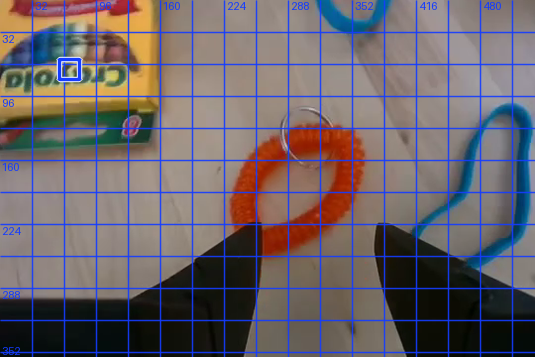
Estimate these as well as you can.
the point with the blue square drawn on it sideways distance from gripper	Left by 10.0 cm
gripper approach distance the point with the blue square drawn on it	4.1 cm
